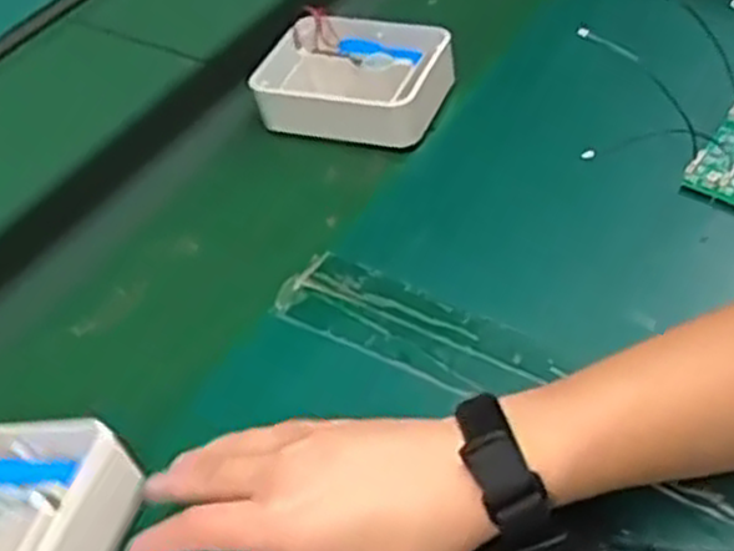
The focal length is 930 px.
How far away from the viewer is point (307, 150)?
2.268ft

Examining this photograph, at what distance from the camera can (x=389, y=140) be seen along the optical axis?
2.186 ft

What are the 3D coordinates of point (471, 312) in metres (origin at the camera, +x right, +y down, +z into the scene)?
(0.064, 0.022, 0.556)

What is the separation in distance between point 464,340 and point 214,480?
0.554ft

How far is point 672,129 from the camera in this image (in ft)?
1.882

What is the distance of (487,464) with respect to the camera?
0.383 meters

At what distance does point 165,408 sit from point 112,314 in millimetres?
67

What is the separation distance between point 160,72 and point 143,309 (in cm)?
27.9

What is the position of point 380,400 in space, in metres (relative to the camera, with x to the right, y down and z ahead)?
(0.011, 0.083, 0.622)

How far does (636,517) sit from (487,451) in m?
0.116

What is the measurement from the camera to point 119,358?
0.611 metres

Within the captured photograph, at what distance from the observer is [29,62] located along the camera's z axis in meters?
0.807

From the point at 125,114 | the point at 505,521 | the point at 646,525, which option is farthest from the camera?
the point at 125,114

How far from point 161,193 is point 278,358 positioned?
0.458ft

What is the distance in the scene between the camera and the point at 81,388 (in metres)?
0.606

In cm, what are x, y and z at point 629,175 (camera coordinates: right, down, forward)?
(17.0, -6.5, 58.3)

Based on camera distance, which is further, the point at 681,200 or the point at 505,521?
the point at 681,200

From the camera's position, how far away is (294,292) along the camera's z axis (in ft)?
1.919

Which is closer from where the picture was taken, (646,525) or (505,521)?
(505,521)

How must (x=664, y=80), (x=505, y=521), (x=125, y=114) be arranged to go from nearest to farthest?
(x=505, y=521) < (x=664, y=80) < (x=125, y=114)

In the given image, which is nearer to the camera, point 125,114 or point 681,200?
point 681,200

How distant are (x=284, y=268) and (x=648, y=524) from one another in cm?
30.1

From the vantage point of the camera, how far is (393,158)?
2.223ft
